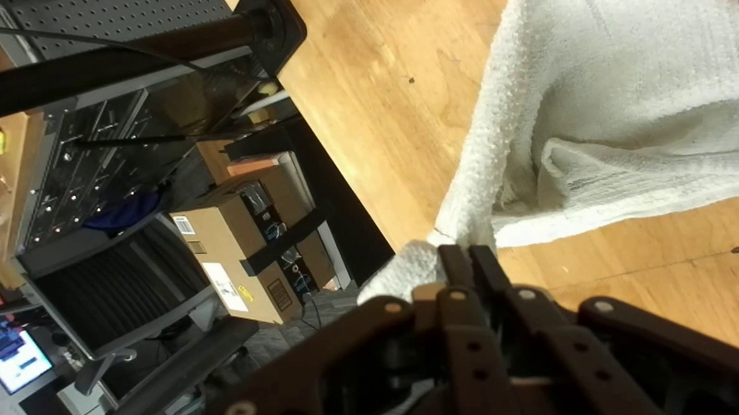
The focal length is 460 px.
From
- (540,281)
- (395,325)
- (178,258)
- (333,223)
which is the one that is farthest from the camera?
(178,258)

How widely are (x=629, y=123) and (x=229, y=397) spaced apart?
293 mm

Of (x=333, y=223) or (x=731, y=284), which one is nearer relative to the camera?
(x=731, y=284)

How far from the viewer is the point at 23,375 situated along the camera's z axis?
12.213 feet

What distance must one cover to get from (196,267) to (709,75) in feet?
6.831

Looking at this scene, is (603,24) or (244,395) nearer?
(244,395)

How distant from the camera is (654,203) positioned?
304mm

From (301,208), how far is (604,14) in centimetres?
99.2

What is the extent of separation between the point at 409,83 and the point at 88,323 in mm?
1816

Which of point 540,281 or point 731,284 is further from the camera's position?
point 540,281

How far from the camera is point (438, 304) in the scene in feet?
0.404

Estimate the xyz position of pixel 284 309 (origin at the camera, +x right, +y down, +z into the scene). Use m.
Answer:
(-0.210, 0.252, 1.142)

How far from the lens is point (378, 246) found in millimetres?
1375

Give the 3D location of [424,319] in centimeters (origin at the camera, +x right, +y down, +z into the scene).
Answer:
(1.5, 3.0, 12.3)

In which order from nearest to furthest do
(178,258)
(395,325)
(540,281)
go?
(395,325) → (540,281) → (178,258)

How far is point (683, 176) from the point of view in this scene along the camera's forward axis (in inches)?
11.09

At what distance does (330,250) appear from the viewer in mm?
1263

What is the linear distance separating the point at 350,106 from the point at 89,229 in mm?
2629

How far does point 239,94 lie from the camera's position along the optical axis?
1.710 meters

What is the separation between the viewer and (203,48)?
16.34 inches

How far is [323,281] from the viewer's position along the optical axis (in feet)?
4.038

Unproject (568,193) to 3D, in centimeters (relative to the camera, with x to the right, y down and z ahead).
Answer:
(13.8, -1.0, 31.8)

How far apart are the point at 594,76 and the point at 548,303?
22.5 centimetres
